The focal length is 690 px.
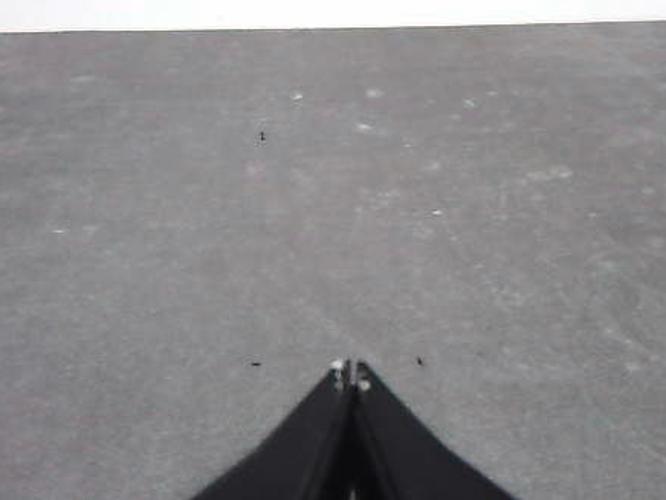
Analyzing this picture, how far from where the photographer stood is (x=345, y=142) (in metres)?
0.51

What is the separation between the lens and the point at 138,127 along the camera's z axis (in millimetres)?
528

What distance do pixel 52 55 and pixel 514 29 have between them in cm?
47.4

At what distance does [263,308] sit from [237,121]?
23.5cm

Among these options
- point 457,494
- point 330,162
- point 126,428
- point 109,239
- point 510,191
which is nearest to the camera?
point 457,494

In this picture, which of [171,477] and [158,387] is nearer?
[171,477]

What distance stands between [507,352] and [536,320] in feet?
0.10

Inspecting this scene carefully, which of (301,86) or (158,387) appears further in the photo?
(301,86)

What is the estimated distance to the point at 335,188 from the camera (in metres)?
0.45

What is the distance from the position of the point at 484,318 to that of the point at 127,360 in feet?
0.55

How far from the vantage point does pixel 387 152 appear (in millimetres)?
493

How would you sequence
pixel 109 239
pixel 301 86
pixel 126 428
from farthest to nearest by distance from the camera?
pixel 301 86 → pixel 109 239 → pixel 126 428

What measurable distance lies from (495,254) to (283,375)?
146 mm

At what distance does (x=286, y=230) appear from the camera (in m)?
0.41

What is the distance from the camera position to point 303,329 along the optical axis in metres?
0.33

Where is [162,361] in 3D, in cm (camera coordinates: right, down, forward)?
(-7.6, 5.0, 31.2)

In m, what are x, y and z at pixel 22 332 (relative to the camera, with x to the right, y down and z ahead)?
(-0.145, 0.039, 0.330)

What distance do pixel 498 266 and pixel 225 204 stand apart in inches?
6.72

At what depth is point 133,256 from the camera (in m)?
0.38

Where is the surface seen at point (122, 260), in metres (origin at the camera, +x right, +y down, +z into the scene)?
(-0.114, 0.006, 0.379)

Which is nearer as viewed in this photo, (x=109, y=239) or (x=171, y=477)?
(x=171, y=477)

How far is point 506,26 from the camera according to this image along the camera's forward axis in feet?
2.48

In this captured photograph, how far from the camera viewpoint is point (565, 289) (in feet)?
1.17
